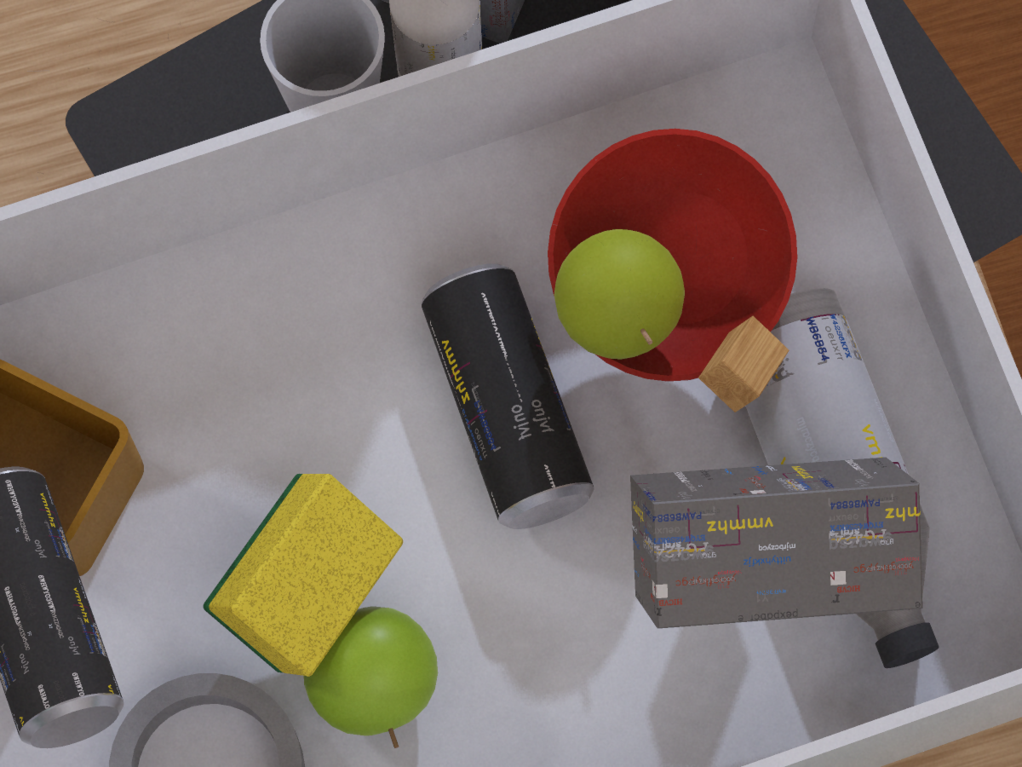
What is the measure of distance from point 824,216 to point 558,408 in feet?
0.638

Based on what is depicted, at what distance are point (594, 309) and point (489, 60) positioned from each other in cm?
14.5

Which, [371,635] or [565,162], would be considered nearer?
[371,635]

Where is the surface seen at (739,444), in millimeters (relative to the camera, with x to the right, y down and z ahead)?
(122, 33, 1683)

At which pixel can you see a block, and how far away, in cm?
(743, 364), 157.8 cm

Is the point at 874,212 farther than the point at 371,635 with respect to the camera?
Yes

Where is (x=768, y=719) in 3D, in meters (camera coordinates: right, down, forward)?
(0.134, 0.175, 1.640)

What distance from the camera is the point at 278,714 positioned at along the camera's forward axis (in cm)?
161.9

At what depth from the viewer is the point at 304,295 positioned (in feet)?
5.610

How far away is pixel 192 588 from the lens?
166.4 cm

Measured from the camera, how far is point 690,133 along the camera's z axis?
1.620 metres

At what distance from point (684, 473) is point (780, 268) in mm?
125

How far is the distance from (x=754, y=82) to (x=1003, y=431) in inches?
10.21

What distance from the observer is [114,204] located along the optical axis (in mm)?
1631

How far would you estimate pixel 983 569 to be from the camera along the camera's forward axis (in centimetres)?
166.2

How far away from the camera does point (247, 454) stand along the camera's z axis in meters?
1.684

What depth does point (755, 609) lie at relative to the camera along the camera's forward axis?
5.001 ft

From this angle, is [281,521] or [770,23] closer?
[281,521]
